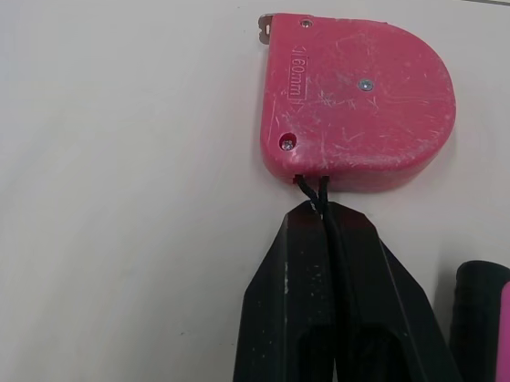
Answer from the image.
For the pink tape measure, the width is 6 centimeters.
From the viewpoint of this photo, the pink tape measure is 10 centimeters away.
